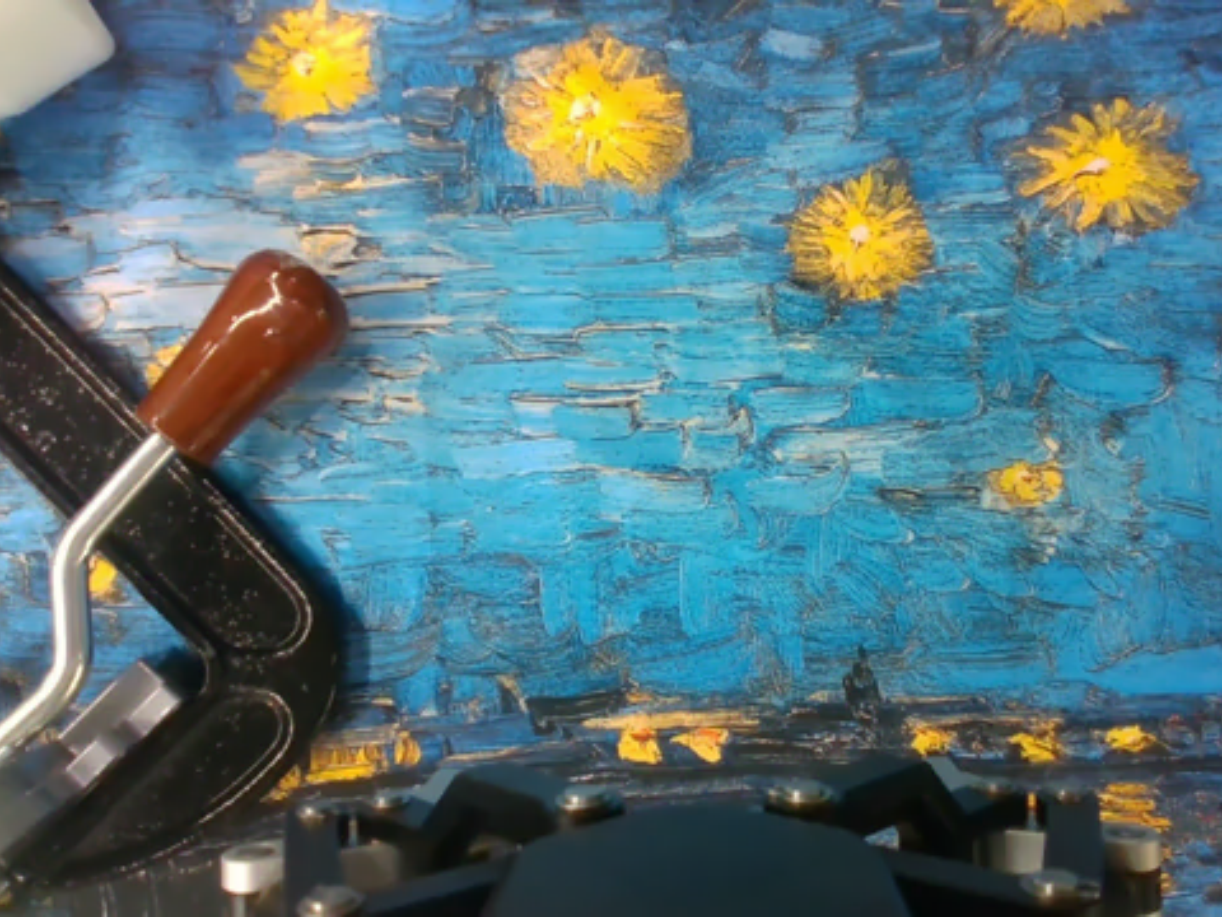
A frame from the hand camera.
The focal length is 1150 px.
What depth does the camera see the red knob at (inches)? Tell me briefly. 14.9 inches, roughly.
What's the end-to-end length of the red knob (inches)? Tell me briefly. I'd guess 2.8 inches.
